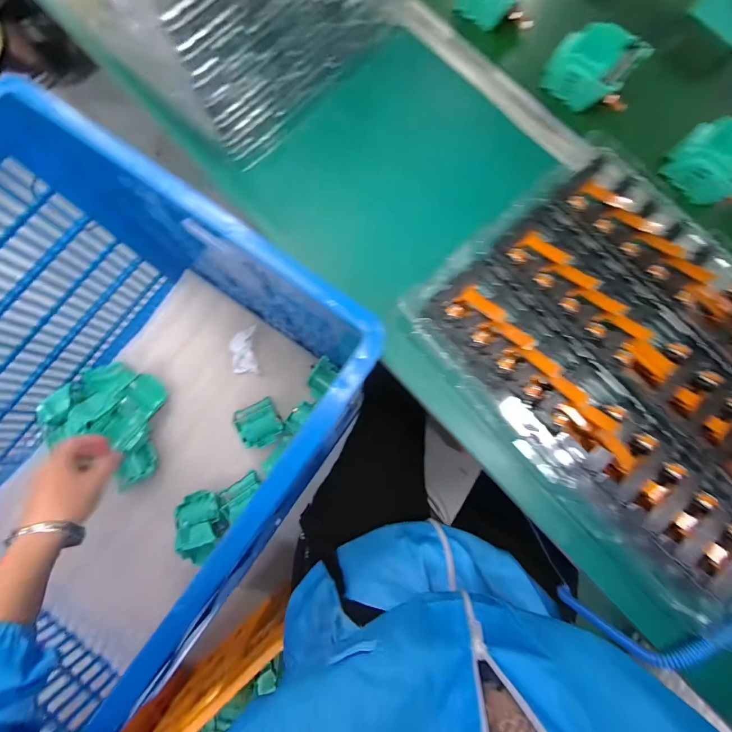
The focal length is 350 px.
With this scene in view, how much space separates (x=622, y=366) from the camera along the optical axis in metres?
0.317

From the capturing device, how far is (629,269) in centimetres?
32.6

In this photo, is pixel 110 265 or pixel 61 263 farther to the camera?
pixel 110 265

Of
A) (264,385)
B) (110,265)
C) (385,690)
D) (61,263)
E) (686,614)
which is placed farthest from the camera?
(264,385)

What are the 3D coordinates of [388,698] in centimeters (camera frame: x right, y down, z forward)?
(1.4, 20.9, 22.0)

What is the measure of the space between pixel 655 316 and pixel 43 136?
2.233 ft

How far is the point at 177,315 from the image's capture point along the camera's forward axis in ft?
2.239

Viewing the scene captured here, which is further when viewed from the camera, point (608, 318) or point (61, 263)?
point (61, 263)

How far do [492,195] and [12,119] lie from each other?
1.832 feet

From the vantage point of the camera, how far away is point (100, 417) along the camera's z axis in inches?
23.53

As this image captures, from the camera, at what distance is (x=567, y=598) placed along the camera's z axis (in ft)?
1.327

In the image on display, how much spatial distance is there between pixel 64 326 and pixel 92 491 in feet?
1.104

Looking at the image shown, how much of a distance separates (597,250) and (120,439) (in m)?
0.756

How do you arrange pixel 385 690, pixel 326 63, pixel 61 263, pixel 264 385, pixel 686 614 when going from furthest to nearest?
pixel 264 385, pixel 61 263, pixel 326 63, pixel 686 614, pixel 385 690

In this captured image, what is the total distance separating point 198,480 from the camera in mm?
698

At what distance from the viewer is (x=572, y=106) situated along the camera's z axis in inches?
16.04

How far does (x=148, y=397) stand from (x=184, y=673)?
0.772 metres

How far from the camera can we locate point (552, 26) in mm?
519

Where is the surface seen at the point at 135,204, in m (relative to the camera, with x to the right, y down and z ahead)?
(-0.360, -0.252, 0.546)

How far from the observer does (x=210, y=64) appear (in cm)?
30.4

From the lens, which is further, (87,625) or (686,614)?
(87,625)

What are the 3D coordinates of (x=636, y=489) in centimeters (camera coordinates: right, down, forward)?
(23.4, 10.7, 30.2)

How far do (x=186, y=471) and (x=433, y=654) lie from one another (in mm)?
600
